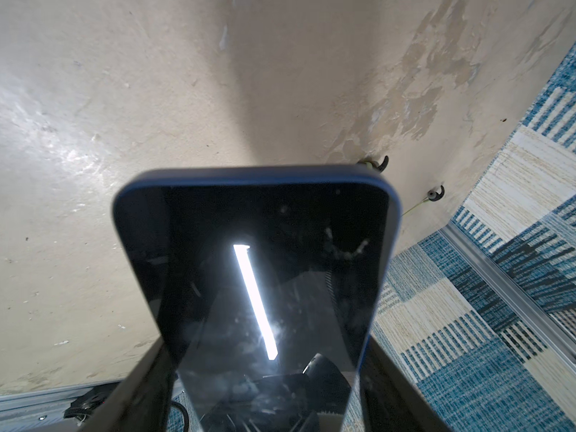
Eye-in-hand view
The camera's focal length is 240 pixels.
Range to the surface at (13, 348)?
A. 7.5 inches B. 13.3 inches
A
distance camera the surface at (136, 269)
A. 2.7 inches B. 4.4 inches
A
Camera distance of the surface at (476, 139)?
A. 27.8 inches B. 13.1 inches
B
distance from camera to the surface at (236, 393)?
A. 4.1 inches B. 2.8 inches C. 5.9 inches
A
